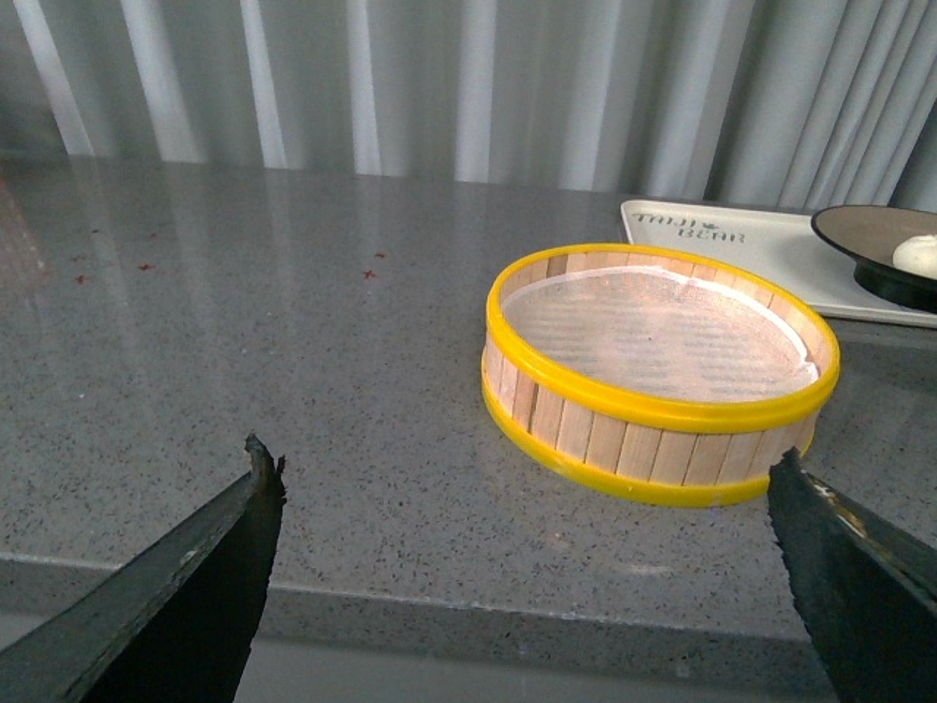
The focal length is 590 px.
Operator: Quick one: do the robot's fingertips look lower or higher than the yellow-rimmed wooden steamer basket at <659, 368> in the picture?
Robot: lower
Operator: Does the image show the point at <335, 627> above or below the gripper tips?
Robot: below
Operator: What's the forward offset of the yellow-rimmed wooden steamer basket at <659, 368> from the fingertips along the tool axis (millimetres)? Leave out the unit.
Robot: 257
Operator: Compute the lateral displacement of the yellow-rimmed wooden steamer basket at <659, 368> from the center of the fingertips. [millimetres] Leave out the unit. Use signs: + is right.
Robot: 120
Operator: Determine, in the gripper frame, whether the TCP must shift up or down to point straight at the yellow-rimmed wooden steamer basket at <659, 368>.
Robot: down
